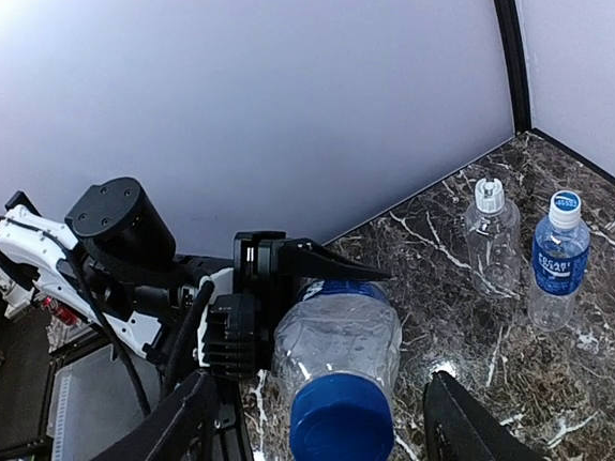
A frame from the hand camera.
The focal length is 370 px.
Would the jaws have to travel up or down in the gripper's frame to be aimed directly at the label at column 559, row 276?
In the gripper's frame, the vertical direction toward the label at column 559, row 276 is down.
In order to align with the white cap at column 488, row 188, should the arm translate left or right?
Right, no doubt.
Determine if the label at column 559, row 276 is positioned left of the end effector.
no
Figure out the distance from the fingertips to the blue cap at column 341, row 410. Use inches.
The gap is 0.3 inches.
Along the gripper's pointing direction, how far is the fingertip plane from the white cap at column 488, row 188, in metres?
0.278 metres forward.
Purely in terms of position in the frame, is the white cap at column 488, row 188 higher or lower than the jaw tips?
In the frame, the white cap at column 488, row 188 appears higher than the jaw tips.
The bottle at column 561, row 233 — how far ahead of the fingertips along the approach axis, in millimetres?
192 millimetres forward.
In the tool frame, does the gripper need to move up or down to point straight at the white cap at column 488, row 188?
It's down in the gripper's frame.
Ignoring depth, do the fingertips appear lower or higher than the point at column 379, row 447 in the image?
The fingertips are higher in the image.
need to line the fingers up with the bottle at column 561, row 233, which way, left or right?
right
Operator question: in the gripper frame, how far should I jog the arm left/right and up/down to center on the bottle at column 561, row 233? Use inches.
Move the gripper 8.9 inches right and 2.5 inches down.
